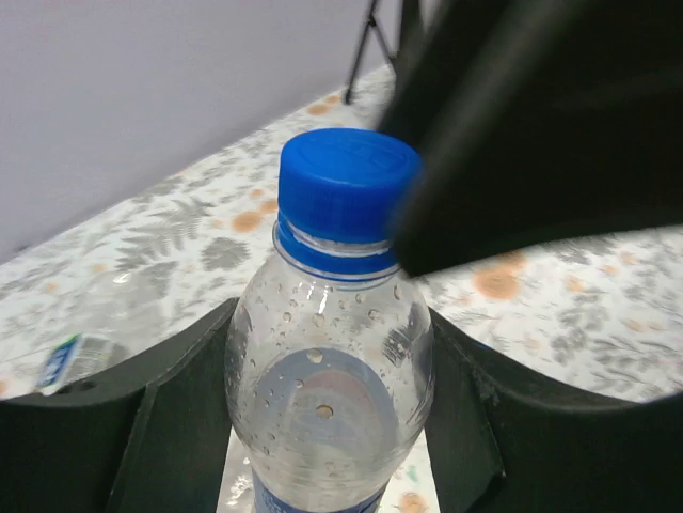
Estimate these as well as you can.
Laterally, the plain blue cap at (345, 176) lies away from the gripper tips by 4 mm to the right.
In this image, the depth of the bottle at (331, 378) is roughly 94 mm.
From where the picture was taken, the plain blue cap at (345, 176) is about 76 mm away.
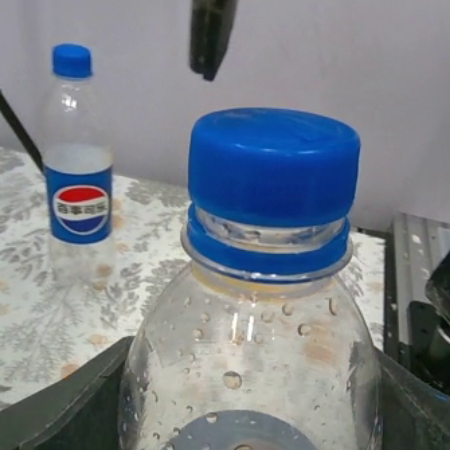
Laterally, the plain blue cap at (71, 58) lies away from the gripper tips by 142 mm to the left.
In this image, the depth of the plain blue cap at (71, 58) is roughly 405 mm.
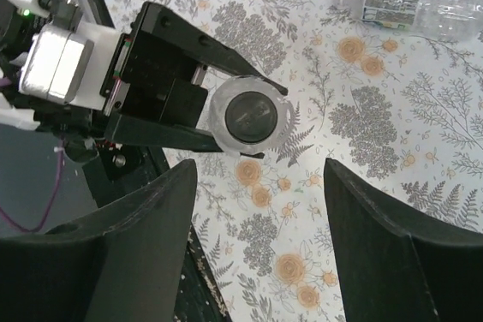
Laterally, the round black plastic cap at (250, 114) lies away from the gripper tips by 6 mm to the left.
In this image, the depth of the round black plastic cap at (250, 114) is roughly 187 mm.
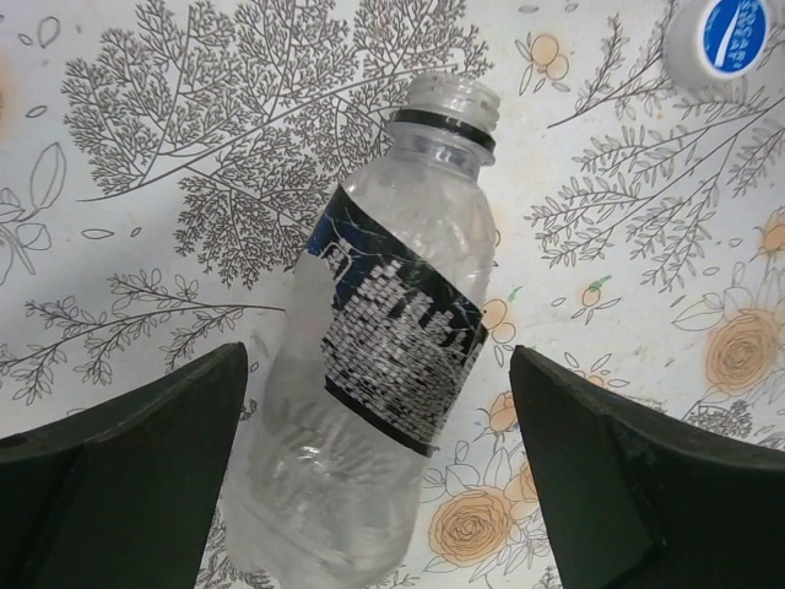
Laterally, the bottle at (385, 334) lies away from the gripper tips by 2 mm to the right.
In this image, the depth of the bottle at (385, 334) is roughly 118 mm.
